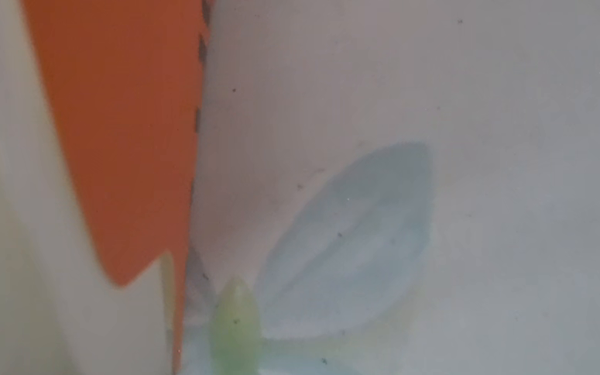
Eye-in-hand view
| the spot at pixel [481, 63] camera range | 0.154 m |
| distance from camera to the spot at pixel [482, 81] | 0.154 m |
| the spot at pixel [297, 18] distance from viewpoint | 0.145 m |
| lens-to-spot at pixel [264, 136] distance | 0.146 m |
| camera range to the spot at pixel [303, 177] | 0.148 m |
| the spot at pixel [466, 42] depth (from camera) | 0.153 m |
